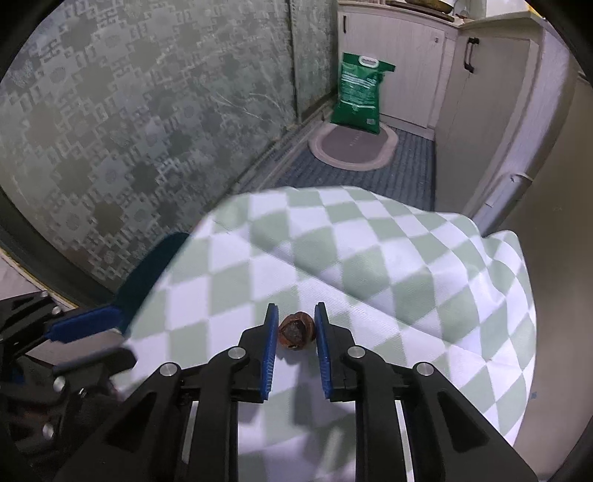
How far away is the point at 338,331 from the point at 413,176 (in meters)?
0.964

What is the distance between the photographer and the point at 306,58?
0.734 meters

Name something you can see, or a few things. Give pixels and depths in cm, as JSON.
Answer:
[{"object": "small brown nut shell", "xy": [296, 329], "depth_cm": 11.6}, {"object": "teal bin", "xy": [148, 274], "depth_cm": 37.6}, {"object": "green-and-white checked tablecloth", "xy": [370, 259], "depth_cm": 14.0}]

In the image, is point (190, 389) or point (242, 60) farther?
point (242, 60)

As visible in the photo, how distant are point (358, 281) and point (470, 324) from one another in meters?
0.086

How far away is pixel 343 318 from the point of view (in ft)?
0.432

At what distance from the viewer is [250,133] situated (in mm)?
635

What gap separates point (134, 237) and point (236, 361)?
46.9 centimetres

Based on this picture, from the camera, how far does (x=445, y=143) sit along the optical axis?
69.3cm

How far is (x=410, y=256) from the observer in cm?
13.9

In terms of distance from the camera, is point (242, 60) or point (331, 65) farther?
point (331, 65)

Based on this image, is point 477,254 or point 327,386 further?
point 477,254

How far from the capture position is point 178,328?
0.417 ft

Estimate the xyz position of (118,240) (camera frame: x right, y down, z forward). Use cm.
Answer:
(-36.4, -2.1, 36.3)

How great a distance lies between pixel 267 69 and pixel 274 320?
750mm

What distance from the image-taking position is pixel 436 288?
4.92 inches

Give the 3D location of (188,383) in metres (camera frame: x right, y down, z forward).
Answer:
(-0.038, 0.047, 0.064)

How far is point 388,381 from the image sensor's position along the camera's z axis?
61mm
